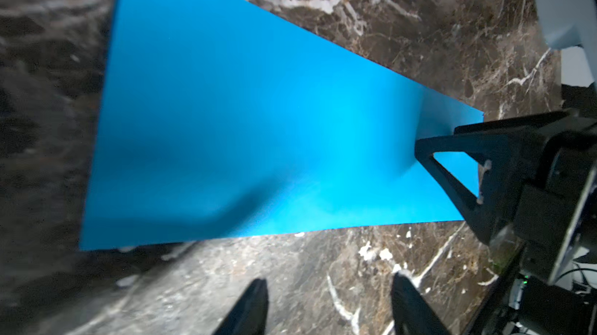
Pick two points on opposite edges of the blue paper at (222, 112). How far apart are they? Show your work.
Actual span ≈ 18.5 cm
Endpoints: (103, 95), (414, 141)
Apparent span = √((414 - 103)² + (141 - 95)²) = 314 px
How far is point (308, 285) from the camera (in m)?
0.152
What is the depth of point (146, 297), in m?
0.105
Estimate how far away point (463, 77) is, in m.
0.236
